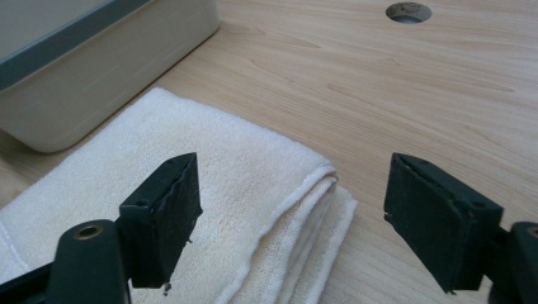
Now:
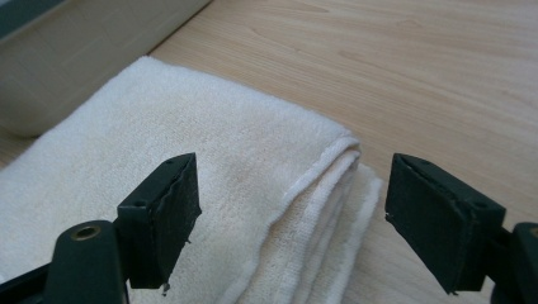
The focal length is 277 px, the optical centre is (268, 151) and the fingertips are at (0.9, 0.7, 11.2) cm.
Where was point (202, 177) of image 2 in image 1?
[205, 196]
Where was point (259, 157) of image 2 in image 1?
[253, 181]
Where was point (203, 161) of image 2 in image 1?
[206, 182]
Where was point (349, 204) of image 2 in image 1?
[327, 221]
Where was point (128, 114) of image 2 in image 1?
[144, 140]
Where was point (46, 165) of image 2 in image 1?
[74, 182]
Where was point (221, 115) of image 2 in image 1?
[222, 144]
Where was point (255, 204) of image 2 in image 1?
[249, 220]
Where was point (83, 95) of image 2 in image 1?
[98, 118]
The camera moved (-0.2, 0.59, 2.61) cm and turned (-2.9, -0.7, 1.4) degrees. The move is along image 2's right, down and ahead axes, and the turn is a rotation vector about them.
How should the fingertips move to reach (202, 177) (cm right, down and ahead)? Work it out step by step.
In image 1: (205, 196)
Lens distortion: small
Corrected for the turn = (205, 196) rotated by (2.9, 0.7, -1.4) degrees = (210, 183)
Parallax in x = 210 - 202 = 8 px, too small to triangulate
Estimated depth ≈ 12.5 cm
Right of the camera = (x - centre x) · depth / focal length = (202 - 268) · 12.5 / 277 = -3.0 cm
Down from the camera = (y - centre y) · depth / focal length = (177 - 151) · 12.5 / 277 = 1.2 cm
Offset = (right, down, depth) - fingertips = (-3.0, 1.2, 12.5) - (0.9, 0.7, 11.2) = (-3.9, 0.5, 1.3) cm
Would the fingertips close on that exact spot? maybe
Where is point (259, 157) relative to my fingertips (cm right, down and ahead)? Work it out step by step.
In image 1: (253, 181)
Lens distortion: small
Corrected for the turn = (253, 181) rotated by (2.9, 0.7, -1.4) degrees = (257, 167)
Parallax in y = 167 - 157 = 10 px
Pixels from centre = 167 - 151 = 16 px
Depth = (focal length · move down - pixels from centre · move ahead) / parallax = (277 · 0.59 - 16 · 2.61) / 10 = (163.43 - 41.76) / 10 = 121.67 / 10 = 12.2 cm
Right of the camera = (x - centre x) · depth / focal length = (259 - 268) · 12.2 / 277 = -0.4 cm
Down from the camera = (y - centre y) · depth / focal length = (157 - 151) · 12.2 / 277 = 0.3 cm
Offset = (right, down, depth) - fingertips = (-0.4, 0.3, 12.2) - (0.9, 0.7, 11.2) = (-1.3, -0.4, 1.0) cm
Would the fingertips close on that exact spot? maybe
